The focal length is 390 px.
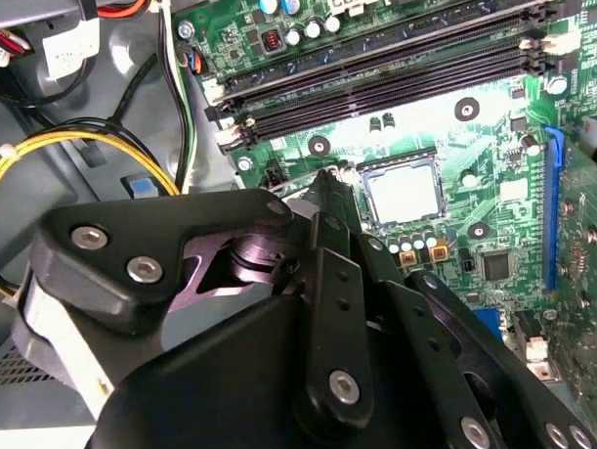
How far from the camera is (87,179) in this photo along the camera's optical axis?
0.828 ft

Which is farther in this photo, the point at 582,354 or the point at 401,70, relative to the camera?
the point at 582,354

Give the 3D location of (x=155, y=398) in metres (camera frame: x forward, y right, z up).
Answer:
(0.056, -0.021, -0.025)

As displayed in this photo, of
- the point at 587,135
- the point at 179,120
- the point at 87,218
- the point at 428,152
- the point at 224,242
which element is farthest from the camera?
the point at 179,120

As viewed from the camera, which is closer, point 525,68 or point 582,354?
point 525,68

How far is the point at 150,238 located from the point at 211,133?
152mm

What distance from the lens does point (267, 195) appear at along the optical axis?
121 mm

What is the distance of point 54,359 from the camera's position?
82 millimetres

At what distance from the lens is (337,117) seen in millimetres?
192

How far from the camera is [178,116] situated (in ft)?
0.720

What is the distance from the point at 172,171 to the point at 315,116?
3.94 inches

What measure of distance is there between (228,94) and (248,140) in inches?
1.07

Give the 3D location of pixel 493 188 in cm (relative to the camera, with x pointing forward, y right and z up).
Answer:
(20.8, 10.6, 2.0)

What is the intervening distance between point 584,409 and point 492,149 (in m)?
0.157

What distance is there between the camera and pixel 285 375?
71 millimetres

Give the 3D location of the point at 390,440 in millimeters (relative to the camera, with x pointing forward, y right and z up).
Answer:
(68, 16, -38)

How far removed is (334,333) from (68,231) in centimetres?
5.4

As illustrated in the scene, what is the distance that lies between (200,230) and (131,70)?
0.157m

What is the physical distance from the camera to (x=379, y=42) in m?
0.151

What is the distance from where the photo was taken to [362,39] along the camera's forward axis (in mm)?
161

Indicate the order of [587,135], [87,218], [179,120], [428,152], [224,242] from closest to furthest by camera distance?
[87,218] → [224,242] → [587,135] → [428,152] → [179,120]

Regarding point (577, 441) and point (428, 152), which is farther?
point (428, 152)

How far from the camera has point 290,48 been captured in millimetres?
174
